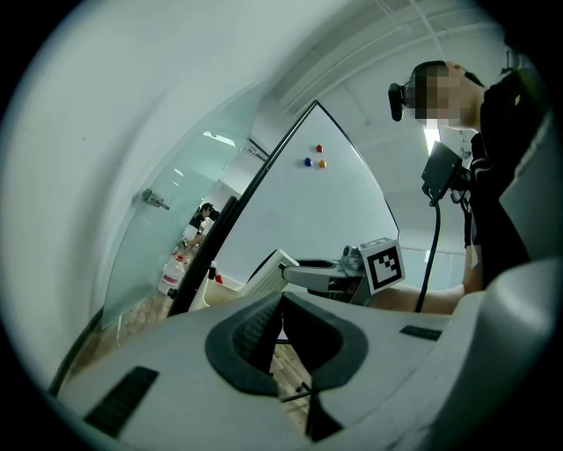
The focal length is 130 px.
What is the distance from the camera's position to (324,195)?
42.5 cm

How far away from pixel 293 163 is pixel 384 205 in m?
0.711

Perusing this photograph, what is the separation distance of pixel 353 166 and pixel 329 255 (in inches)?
16.29

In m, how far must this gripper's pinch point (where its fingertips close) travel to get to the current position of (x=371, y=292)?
0.132

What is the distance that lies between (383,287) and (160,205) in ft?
3.593

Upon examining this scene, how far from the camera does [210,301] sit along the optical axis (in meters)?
0.202

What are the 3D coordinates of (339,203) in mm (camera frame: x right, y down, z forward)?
(219, -78, 467)

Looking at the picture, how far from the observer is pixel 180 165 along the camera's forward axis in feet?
2.385

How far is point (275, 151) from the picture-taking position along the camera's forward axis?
33.8 cm

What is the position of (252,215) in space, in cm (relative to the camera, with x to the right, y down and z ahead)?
(-6.8, -2.3, 30.7)

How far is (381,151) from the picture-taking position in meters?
1.990

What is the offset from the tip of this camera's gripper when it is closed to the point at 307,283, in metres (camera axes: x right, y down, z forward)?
(0.032, 0.035, 0.080)

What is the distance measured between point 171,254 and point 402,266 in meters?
1.858

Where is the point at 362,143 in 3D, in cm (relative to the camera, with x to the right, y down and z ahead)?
(153.9, -154.1, 203.4)

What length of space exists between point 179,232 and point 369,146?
10.780 feet

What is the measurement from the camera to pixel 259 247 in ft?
1.031

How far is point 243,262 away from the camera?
295 millimetres

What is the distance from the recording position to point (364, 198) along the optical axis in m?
0.568

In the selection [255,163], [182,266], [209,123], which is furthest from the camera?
[255,163]

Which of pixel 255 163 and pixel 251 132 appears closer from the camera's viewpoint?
pixel 251 132

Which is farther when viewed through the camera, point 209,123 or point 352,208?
point 209,123

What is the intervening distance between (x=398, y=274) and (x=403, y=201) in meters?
3.777

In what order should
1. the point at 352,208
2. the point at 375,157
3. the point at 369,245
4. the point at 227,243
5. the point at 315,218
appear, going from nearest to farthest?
the point at 369,245 → the point at 227,243 → the point at 315,218 → the point at 352,208 → the point at 375,157

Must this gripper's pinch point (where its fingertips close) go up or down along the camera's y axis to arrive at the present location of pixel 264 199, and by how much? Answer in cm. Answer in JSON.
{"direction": "up", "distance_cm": 11.6}

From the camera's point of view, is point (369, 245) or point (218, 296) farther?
point (218, 296)

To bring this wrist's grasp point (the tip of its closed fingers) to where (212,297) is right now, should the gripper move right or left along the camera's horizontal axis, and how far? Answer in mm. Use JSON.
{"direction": "left", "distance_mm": 131}

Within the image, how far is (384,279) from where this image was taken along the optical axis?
0.152m
